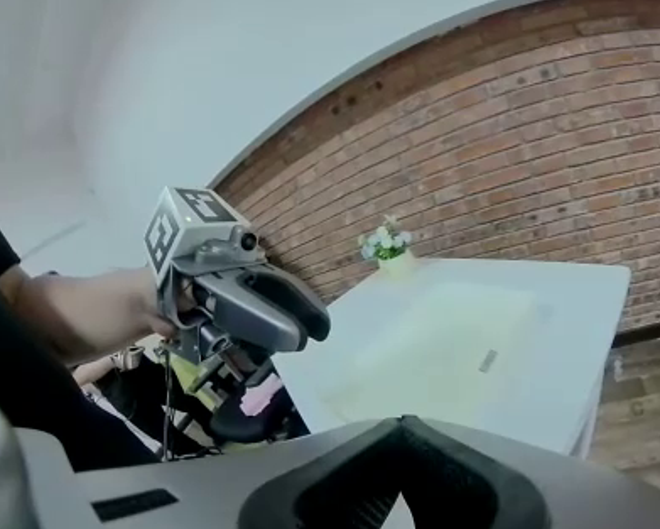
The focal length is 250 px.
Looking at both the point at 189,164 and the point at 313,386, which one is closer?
the point at 313,386

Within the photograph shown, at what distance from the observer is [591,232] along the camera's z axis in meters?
0.629

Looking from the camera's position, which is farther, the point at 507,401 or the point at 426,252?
the point at 426,252

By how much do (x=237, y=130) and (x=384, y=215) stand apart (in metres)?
0.720

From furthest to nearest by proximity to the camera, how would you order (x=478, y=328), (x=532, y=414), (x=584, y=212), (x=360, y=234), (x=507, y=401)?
(x=360, y=234), (x=584, y=212), (x=478, y=328), (x=507, y=401), (x=532, y=414)

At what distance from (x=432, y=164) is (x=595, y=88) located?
630mm

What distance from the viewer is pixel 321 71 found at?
0.789 metres

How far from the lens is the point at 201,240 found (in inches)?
8.98

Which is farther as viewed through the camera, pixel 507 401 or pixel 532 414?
pixel 507 401

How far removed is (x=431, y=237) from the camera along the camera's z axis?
0.993m

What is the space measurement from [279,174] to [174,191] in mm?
1064

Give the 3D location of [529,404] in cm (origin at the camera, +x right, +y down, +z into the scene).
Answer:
(24.8, 18.1, 23.1)

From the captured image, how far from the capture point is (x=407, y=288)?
731 mm

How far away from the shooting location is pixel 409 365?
43.6 cm

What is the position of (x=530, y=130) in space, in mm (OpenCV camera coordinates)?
(628, -474, 638)

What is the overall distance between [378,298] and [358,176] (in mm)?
541

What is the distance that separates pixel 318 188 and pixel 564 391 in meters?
1.130

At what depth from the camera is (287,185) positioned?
1.236 m

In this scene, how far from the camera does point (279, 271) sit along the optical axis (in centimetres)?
27.5

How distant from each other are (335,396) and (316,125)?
39.52 inches

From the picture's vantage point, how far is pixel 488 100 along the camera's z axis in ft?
2.213

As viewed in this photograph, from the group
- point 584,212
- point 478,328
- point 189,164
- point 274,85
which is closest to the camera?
point 478,328

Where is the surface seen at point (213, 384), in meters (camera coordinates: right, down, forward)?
(-0.694, 0.656, 1.378)
